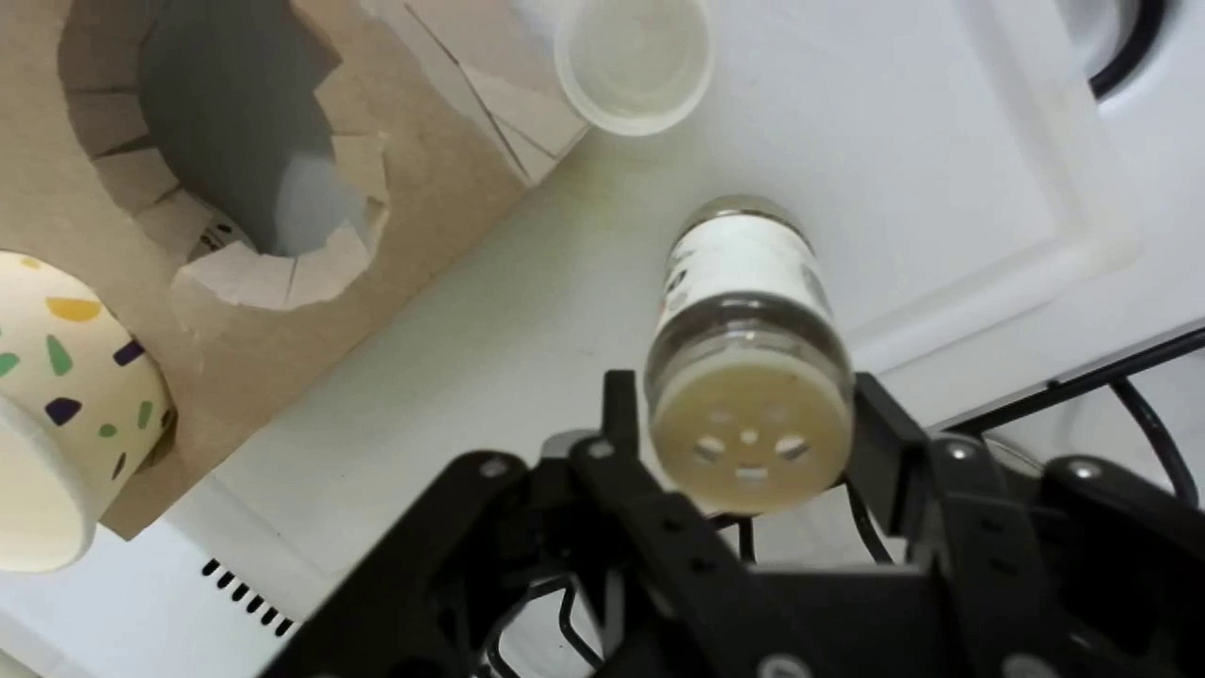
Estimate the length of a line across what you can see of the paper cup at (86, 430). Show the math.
True span ≈ 7.3 cm
Edge pixels: (86, 286), (86, 550)
Span in pixels = 550 − 286 = 264 px
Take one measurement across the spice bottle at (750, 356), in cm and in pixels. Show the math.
True span ≈ 4.5 cm
Edge pixels: (648, 356), (848, 356)
Span in pixels = 848 − 648 = 200 px
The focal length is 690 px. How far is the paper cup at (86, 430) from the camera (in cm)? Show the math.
Distance = focal length × true span ÷ span in pixels = 690 × 7.3 ÷ 264 = 19.1 cm
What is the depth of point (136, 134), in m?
0.189
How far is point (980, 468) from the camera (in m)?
0.118
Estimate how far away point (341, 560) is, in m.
0.364
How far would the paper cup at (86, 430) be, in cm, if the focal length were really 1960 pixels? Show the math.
Distance = focal length × true span ÷ span in pixels = 1960 × 7.3 ÷ 264 = 54.2 cm
